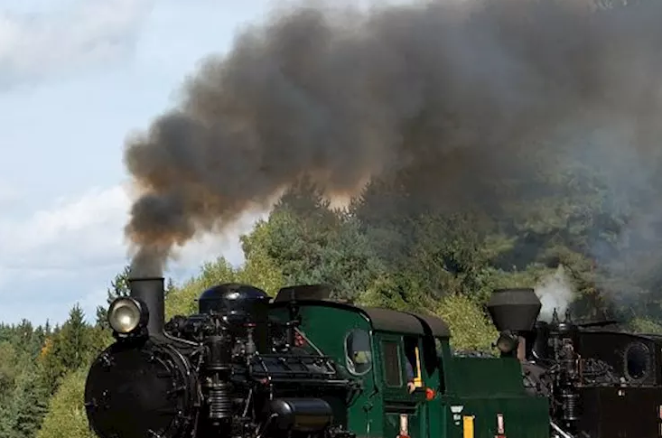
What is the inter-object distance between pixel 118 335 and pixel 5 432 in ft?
214

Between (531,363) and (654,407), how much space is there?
8.61 feet

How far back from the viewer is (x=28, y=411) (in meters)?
77.3

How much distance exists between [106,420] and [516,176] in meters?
15.2

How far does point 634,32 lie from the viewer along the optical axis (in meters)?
27.2

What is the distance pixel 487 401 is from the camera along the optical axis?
1799 cm

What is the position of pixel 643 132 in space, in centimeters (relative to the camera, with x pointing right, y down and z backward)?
(699, -195, -3180)

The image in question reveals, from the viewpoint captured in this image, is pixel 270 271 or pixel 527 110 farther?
pixel 270 271

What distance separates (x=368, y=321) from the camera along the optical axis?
15.8 meters

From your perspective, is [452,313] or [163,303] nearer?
[163,303]

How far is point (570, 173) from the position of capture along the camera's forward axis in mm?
33944

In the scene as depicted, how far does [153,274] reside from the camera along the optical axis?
17.2 m

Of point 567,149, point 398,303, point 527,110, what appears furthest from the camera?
point 398,303

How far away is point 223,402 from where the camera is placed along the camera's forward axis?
14.1 m

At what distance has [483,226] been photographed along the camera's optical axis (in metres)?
44.0

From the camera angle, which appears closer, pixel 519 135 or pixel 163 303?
pixel 163 303

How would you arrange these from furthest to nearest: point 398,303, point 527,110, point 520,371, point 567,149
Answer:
point 398,303
point 567,149
point 527,110
point 520,371

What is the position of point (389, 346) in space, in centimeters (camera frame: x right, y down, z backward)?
(67, 145, -1622)

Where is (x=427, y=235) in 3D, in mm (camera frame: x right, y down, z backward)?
(3270, 549, -48369)

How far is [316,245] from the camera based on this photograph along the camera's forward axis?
188ft

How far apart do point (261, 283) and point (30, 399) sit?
27.9 metres

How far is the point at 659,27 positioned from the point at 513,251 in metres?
17.6

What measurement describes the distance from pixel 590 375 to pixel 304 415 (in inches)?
321
